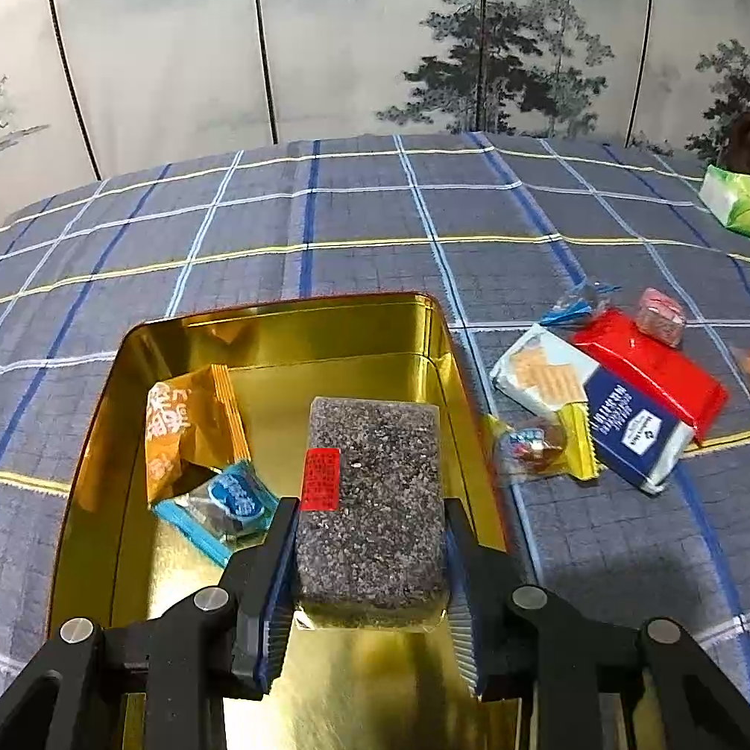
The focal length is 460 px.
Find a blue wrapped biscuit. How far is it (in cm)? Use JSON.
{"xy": [223, 507], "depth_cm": 19.2}
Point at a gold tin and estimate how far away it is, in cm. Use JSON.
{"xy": [152, 365], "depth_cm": 24.9}
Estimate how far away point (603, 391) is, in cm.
23.5
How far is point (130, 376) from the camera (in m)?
0.230
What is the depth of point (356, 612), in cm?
9.1
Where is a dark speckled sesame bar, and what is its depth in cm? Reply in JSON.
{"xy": [372, 499], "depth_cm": 10.4}
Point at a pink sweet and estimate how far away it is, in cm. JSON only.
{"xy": [663, 317], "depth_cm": 25.3}
